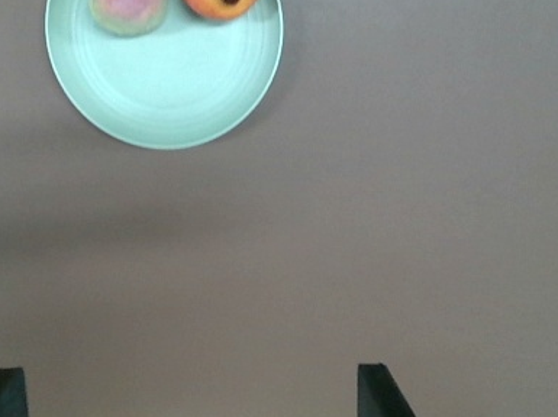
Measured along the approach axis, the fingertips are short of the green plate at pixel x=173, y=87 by 16.0 inches.
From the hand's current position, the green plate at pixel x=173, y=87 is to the left.
